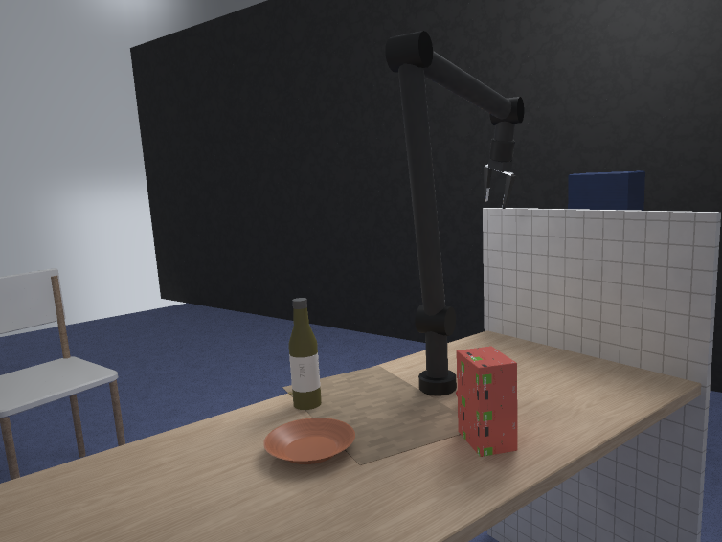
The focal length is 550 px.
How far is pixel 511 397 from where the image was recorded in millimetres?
917

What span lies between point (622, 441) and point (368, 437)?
46.3cm

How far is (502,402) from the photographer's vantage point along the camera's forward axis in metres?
0.92

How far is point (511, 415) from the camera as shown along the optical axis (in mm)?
922

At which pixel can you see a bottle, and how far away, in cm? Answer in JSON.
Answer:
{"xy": [304, 360], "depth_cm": 113.2}

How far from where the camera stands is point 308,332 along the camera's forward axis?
1.14 meters

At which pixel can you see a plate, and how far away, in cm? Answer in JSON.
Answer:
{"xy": [309, 440], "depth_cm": 100.9}

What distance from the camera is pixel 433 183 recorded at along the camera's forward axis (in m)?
1.09

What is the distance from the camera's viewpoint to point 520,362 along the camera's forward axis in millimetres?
1363

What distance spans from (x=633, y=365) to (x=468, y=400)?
57.1cm

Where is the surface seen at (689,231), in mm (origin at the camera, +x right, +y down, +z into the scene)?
(691, -83, 1151)

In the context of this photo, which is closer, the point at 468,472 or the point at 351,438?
the point at 468,472

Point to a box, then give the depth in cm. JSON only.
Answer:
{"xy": [487, 400], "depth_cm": 90.8}

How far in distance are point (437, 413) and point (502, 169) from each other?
66.4cm

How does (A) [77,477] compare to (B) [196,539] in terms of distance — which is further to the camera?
(A) [77,477]

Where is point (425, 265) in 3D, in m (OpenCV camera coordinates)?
(0.134, -0.011, 1.136)

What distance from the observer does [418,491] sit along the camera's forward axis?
0.83 m

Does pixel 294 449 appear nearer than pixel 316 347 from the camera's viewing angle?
Yes

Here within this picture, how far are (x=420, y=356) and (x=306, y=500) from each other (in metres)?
0.67

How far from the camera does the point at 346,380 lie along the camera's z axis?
130.4 cm
